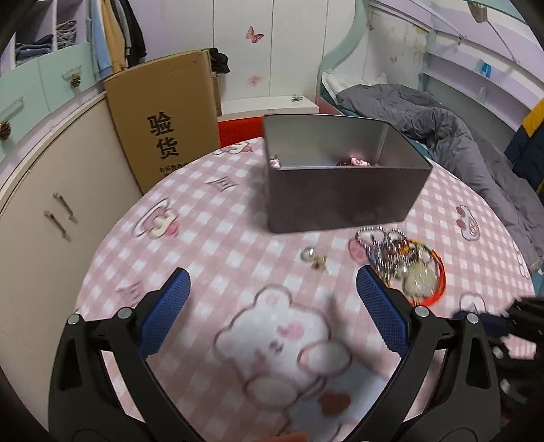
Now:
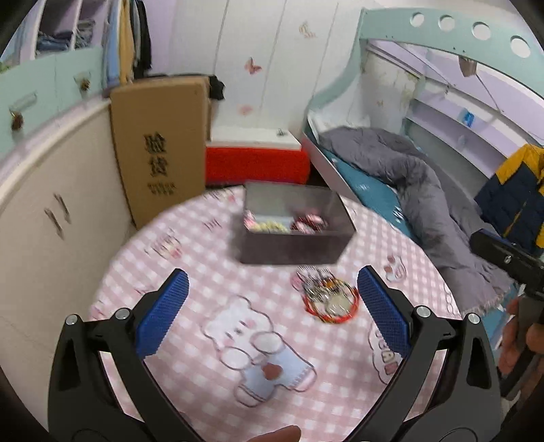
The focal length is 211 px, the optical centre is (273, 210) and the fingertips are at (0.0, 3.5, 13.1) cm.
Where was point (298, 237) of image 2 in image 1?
[353, 173]
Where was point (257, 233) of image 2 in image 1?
[289, 170]
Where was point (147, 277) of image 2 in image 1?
[133, 269]
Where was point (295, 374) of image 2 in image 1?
[369, 400]
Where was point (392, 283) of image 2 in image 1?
[470, 242]
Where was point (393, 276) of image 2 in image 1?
[468, 232]
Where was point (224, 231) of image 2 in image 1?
[241, 189]
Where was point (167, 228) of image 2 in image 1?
[163, 198]
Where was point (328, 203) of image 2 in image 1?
[380, 138]
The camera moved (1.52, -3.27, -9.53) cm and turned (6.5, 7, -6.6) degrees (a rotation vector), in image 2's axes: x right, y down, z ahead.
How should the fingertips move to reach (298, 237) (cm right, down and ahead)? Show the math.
Match in image 1: (353, 173)
Lens distortion: too large to triangulate
Depth ≈ 23.8 cm
Right of the camera = (x − centre x) × depth ÷ focal length = (298 − 273) × 23.8 ÷ 211 = 2.8 cm
Down from the camera = (y − centre y) × depth ÷ focal length = (237 − 210) × 23.8 ÷ 211 = 3.0 cm
From the fingertips = (right, down, depth) − fingertips = (2.8, 3.0, 23.8) − (0.0, 3.5, 13.1) = (2.8, -0.5, 10.7) cm
Between the fingers? no
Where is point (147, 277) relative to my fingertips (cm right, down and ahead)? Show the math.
Match in image 1: (133, 269)
Lens distortion: large, but it mostly cancels out here
With the camera's turn undone = (133, 269) rotated by (-6.5, -7, 6.6) degrees = (78, 282)
Disparity in x = 78 − 147 = -69 px
Pixels from centre = 78 − 273 = -195 px
Depth = (focal length × move right − pixels from centre × move ahead) ÷ disparity = (211 × 1.52 − (-195) × (-9.53)) ÷ (-69) = (320.72 − 1858.35) ÷ (-69) = -1537.63 ÷ (-69) = 22.3 cm
Right of the camera ≈ -16.1 cm
Down from the camera ≈ 8.6 cm
From the fingertips = (right, down, depth) − fingertips = (-16.1, 8.6, 22.3) − (0.0, 3.5, 13.1) = (-16.1, 5.1, 9.2) cm
Between the fingers? no
